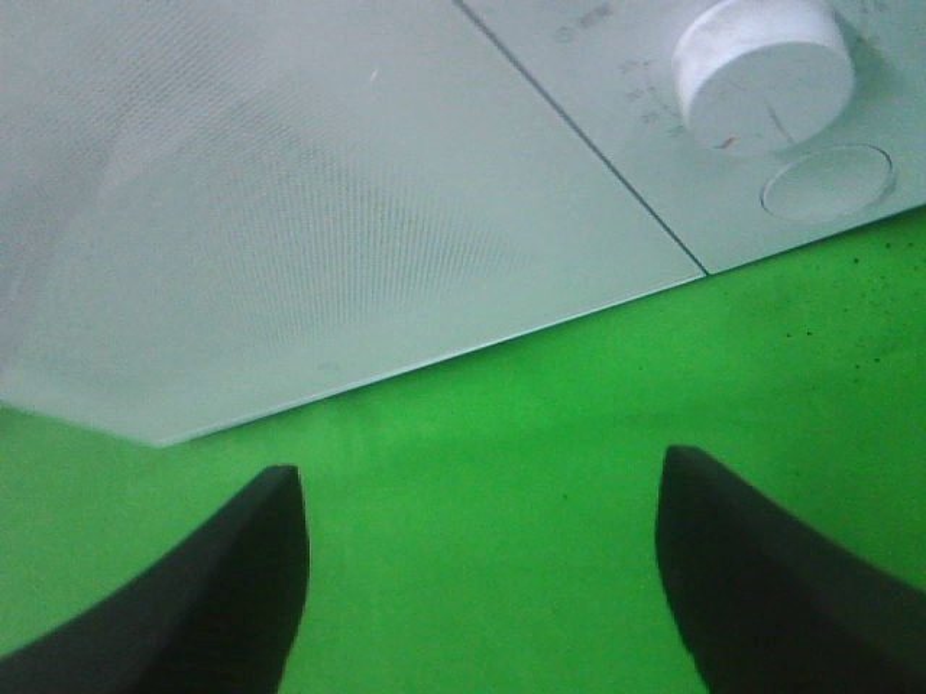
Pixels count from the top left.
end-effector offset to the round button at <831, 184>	right 10 centimetres, up 4 centimetres and forward 9 centimetres
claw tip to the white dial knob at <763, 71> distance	11 centimetres
